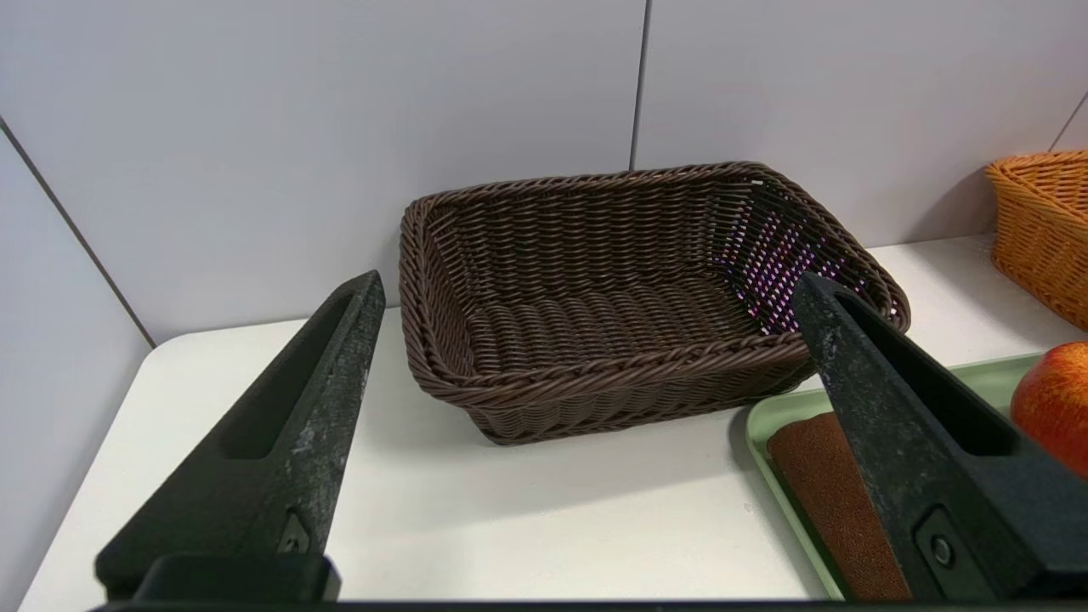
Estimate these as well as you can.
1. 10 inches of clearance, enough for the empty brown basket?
yes
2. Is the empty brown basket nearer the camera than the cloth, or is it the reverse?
the cloth
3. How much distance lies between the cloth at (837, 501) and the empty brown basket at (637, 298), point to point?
8.7 inches
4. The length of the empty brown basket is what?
11.7 inches
